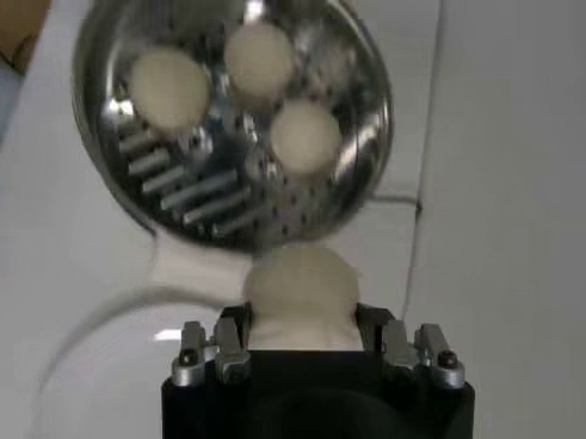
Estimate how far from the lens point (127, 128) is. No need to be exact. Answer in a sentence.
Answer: The camera's distance to point (127, 128) comes out to 38 cm.
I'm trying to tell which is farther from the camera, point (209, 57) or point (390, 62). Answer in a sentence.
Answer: Comparing point (390, 62) and point (209, 57), the more distant object is point (390, 62).
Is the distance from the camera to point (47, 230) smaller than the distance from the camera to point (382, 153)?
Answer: No
